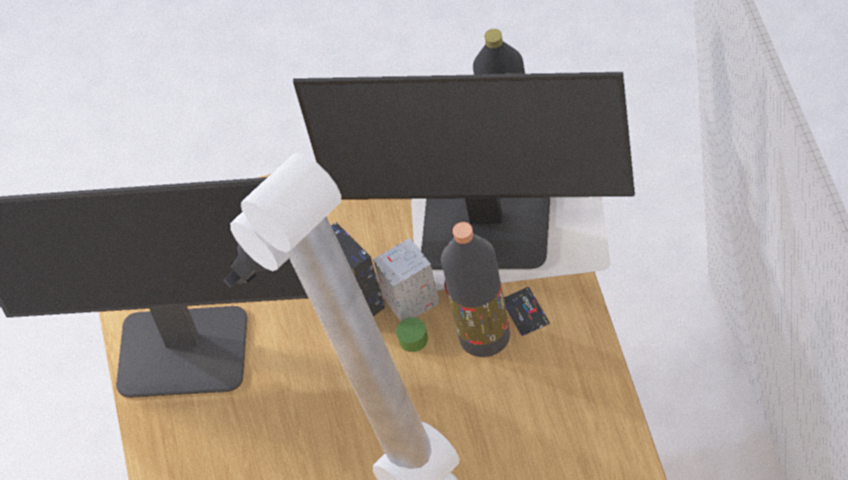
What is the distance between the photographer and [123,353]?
149.40 inches

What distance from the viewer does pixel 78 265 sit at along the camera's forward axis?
11.701 ft

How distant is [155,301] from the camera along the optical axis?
365.1 cm

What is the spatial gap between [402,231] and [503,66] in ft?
1.185

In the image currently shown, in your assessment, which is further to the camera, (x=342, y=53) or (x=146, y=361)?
(x=342, y=53)

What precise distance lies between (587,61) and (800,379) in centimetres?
131.8

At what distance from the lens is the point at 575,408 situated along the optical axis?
362.4cm

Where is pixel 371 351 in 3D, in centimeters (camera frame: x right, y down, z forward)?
(-7.6, 16.1, 319.4)

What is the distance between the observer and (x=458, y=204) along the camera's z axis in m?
3.878

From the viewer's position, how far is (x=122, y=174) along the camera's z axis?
4973mm

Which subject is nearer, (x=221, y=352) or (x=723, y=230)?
(x=221, y=352)

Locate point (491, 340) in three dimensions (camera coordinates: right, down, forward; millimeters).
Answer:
(112, 167, 3666)

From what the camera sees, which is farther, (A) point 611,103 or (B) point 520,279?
(B) point 520,279

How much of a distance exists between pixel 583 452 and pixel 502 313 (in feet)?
0.870

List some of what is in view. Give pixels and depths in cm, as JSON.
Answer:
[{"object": "monitor", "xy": [474, 149], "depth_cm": 365.3}, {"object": "card", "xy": [525, 311], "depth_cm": 374.4}]

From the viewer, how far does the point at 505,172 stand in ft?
12.137

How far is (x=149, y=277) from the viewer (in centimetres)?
359.3

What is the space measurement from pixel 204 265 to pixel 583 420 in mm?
666
